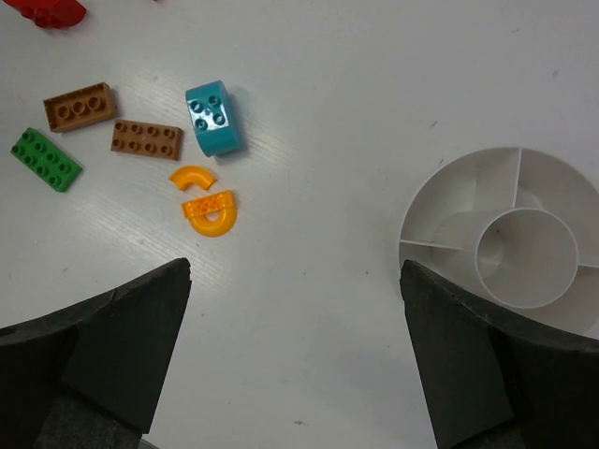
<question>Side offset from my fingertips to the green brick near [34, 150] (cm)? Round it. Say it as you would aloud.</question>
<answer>twenty-six centimetres left</answer>
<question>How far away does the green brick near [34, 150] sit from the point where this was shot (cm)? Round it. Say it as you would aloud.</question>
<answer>thirty-five centimetres</answer>
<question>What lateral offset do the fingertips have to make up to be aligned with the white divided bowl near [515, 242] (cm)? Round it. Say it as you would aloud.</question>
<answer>seventeen centimetres right</answer>
